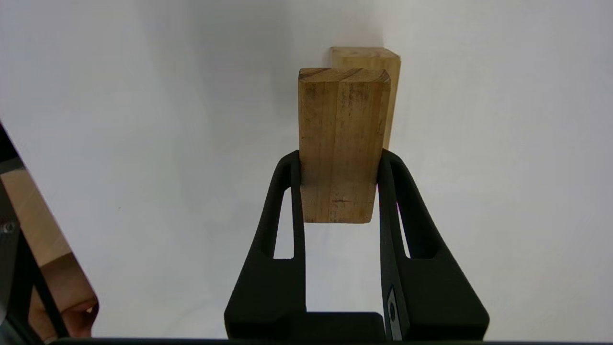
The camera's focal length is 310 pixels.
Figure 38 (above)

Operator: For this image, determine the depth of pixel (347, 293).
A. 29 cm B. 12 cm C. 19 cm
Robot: A. 29 cm
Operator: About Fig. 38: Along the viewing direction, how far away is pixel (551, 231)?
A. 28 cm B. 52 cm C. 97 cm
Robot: A. 28 cm
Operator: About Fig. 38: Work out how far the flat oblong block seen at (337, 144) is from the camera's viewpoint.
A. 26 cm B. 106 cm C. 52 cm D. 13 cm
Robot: D. 13 cm
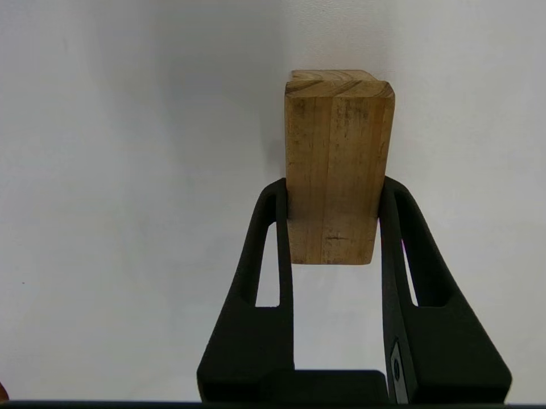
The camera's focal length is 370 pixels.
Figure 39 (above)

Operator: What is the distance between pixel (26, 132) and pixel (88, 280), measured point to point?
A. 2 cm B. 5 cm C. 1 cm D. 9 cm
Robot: D. 9 cm
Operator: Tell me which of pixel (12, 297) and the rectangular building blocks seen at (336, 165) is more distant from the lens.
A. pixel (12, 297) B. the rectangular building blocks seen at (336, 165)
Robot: A. pixel (12, 297)
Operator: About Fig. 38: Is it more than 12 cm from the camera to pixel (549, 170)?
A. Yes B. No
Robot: A. Yes
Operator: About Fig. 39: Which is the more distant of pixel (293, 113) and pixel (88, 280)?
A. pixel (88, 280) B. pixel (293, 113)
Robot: A. pixel (88, 280)
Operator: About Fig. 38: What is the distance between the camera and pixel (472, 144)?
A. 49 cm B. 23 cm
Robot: B. 23 cm
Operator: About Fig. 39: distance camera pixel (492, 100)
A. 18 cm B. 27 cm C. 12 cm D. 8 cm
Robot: A. 18 cm
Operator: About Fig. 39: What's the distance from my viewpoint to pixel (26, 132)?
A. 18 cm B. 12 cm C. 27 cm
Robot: A. 18 cm
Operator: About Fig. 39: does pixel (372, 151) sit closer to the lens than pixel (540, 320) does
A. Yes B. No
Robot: A. Yes
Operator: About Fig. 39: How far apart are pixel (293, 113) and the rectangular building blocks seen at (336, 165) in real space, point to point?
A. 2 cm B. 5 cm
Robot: A. 2 cm
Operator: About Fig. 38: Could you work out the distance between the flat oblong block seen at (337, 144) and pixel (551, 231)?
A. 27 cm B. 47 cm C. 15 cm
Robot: A. 27 cm
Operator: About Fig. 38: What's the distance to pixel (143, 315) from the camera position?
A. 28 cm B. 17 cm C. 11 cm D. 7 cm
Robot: A. 28 cm
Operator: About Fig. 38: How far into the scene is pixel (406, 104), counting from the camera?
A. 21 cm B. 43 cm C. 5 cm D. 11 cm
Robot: A. 21 cm
